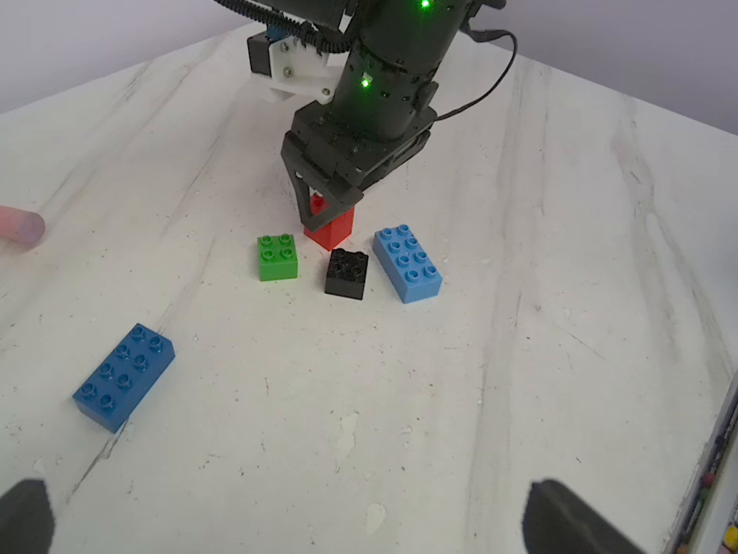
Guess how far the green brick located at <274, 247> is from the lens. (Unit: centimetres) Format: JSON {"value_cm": 41.8}
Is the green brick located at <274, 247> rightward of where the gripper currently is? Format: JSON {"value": false}
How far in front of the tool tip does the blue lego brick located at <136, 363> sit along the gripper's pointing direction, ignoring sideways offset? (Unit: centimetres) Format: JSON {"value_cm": 19.6}
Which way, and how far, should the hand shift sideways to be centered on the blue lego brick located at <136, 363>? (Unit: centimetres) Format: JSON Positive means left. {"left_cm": 11.1}
